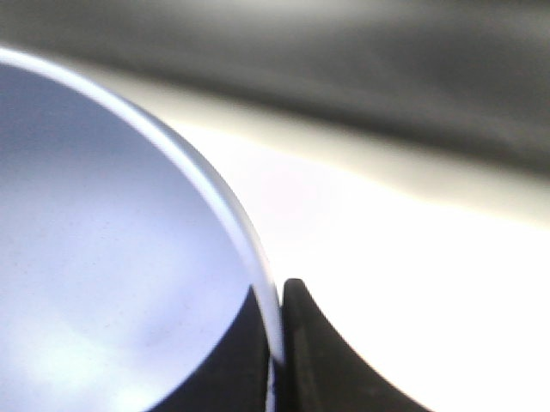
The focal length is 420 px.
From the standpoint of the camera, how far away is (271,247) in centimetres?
41.1

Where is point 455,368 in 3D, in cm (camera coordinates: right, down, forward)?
(14.9, 14.5, 35.9)

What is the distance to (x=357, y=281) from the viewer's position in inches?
14.86

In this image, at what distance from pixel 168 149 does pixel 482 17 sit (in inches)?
8.46

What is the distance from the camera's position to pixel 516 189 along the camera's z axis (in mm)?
294

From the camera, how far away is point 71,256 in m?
0.149

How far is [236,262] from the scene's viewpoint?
0.131 m

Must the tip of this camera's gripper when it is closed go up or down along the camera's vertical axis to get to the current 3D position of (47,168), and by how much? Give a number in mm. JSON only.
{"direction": "up", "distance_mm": 41}

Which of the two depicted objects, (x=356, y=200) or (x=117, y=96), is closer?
(x=117, y=96)

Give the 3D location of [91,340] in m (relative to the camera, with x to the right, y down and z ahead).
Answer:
(-0.067, 0.052, 0.153)

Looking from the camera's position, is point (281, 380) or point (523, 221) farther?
point (523, 221)

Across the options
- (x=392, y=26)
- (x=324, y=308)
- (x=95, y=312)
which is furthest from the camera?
(x=324, y=308)

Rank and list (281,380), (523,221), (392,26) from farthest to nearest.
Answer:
(523,221)
(392,26)
(281,380)

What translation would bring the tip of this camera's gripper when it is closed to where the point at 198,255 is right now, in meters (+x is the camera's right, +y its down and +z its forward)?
(-0.027, -0.013, 0.021)

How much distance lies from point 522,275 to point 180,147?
11.47 inches

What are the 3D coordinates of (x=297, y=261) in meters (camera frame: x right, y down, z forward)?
(0.019, 0.061, 0.402)

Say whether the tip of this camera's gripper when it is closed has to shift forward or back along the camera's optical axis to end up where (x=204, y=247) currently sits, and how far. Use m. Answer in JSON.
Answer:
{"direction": "forward", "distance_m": 0.019}

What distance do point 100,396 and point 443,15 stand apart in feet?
0.852

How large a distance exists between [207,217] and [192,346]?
4.7cm

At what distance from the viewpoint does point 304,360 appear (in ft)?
0.247

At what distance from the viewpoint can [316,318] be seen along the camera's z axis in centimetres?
9.1

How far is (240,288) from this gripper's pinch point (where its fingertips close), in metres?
0.020

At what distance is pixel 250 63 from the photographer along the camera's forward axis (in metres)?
0.294

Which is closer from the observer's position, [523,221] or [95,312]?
[95,312]

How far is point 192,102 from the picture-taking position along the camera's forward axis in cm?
39.6

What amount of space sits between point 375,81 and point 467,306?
0.197 meters

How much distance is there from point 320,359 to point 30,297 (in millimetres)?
121
